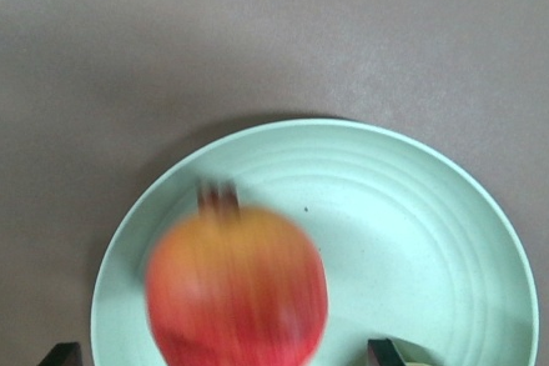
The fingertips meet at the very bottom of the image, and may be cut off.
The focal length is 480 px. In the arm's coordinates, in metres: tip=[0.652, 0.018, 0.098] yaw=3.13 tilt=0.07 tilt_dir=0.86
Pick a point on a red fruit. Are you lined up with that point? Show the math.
Red fruit: pixel (236, 285)
Going straight down, the gripper lands at: (228, 339)
Gap right in the picture ~ 0.003 m
Gap up in the picture ~ 0.019 m
Picture right, in the arm's axes = (cos(yaw), sin(yaw)) = (cos(3.13), sin(3.13)) = (-1.000, 0.012)
Picture up, in the arm's axes = (-sin(yaw), cos(yaw)) = (-0.012, -1.000)
Move = gap right * picture right + gap up * picture up = 0.003 * (-1.000, 0.012) + 0.019 * (-0.012, -1.000) = (-0.003, -0.019) m
Goal = tip + move = (0.652, 0.018) + (-0.003, -0.019) = (0.649, -0.001) m
Length of the move = sqrt((-0.003)**2 + (-0.019)**2) = 0.019 m
Lined up (within 0.02 m)? 0.019 < 0.02, so yes
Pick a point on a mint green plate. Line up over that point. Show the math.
Mint green plate: pixel (427, 266)
Going straight down, the gripper lands at: (228, 339)
Gap right in the picture ~ 0.095 m
Gap up in the picture ~ -0.003 m
Picture right, in the arm's axes = (cos(yaw), sin(yaw)) = (cos(3.13), sin(3.13)) = (-1.000, 0.012)
Picture up, in the arm's axes = (-sin(yaw), cos(yaw)) = (-0.012, -1.000)
Move = gap right * picture right + gap up * picture up = 0.095 * (-1.000, 0.012) + (-0.003) * (-0.012, -1.000) = (-0.095, 0.004) m
Goal = tip + move = (0.652, 0.018) + (-0.095, 0.004) = (0.557, 0.022) m
Length of the move = sqrt((-0.095)**2 + 0.004**2) = 0.095 m
Lined up before moving (within 0.02 m)? 0.095 >= 0.02, so no
